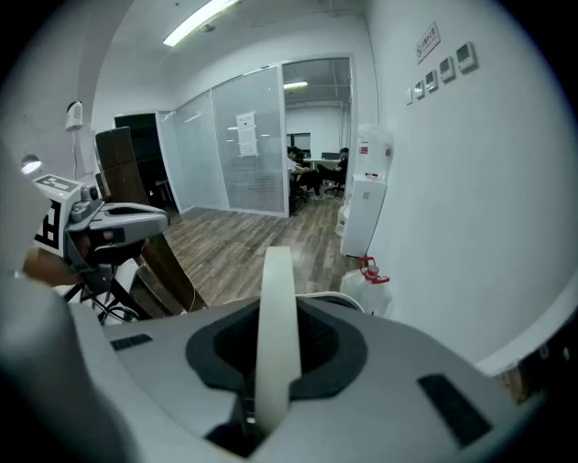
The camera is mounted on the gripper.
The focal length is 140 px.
Looking at this photo, what's the depth of the spot at (340, 114) in feet? Roughly is fine.

12

The spot at (374, 161) and the spot at (340, 114): distance in feet? Roughly is fine.

15

Depth to the spot at (283, 161), please. [feet] Roughly is fine.

6

ok so the spot at (393, 172) and the spot at (320, 211), which one is further away from the camera in this shot

spot at (320, 211)

Depth reading at the spot at (374, 161) in feet? Roughly is fine.

3

the depth at the spot at (304, 249) in feet? Roughly is fine.

5

